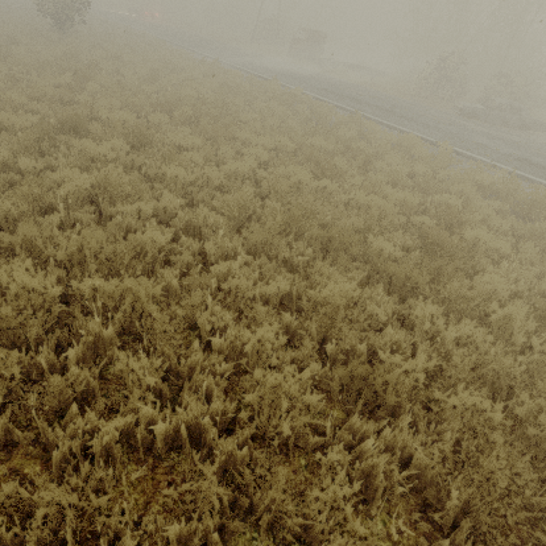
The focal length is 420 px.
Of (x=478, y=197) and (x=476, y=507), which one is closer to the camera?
(x=476, y=507)

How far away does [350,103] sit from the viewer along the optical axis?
18649 mm

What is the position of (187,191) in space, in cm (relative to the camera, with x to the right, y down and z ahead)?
(-171, -162, 809)

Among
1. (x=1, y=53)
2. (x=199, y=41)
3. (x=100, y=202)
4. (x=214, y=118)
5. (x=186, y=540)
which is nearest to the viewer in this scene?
(x=186, y=540)

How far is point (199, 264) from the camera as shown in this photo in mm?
5537

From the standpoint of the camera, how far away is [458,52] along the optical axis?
24.5 m

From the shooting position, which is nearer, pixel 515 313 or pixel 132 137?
pixel 515 313

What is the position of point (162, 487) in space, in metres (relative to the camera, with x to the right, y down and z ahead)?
(-0.87, 1.64, 3.33)

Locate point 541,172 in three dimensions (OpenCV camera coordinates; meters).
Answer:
(8.19, -3.18, 13.61)

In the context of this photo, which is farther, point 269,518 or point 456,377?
point 456,377

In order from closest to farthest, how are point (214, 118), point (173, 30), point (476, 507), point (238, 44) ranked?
point (476, 507) < point (214, 118) < point (173, 30) < point (238, 44)

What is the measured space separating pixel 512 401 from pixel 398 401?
3.71ft

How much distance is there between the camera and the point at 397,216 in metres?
8.07

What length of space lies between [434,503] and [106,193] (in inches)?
224

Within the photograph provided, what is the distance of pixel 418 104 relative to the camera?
2225cm

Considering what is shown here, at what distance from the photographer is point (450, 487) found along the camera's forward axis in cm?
356

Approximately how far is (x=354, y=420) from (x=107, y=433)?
6.97 feet

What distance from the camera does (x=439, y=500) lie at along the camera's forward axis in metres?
3.72

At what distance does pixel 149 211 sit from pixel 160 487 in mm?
4070

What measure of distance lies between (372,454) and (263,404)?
1.08 m

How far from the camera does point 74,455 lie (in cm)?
330

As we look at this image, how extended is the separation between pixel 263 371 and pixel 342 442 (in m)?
1.06

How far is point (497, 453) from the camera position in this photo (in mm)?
3418
